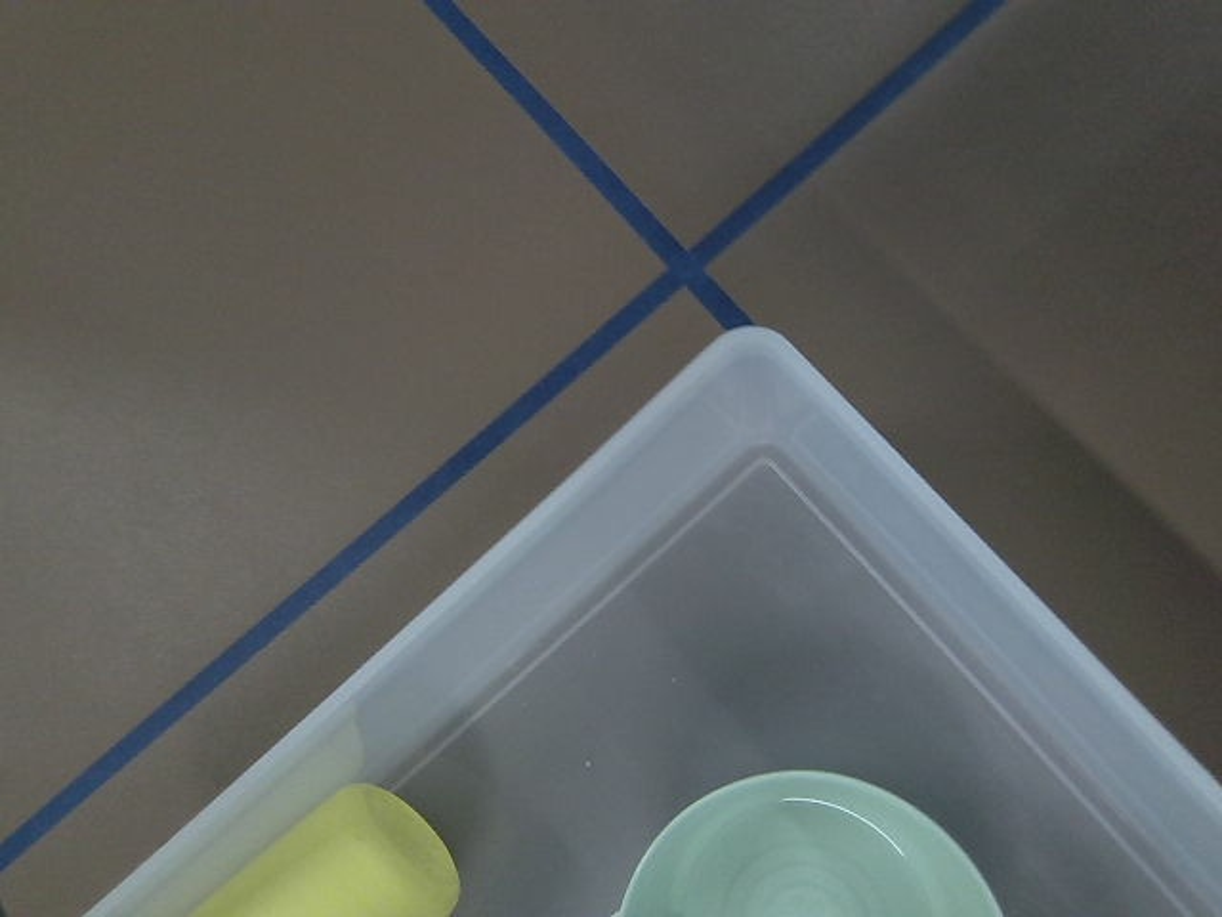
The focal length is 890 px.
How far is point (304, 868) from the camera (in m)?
0.289
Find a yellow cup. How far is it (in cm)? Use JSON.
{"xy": [363, 858], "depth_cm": 28.7}
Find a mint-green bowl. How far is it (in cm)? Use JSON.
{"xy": [791, 841], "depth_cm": 31.4}
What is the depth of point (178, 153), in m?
0.423
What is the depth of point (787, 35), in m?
0.367
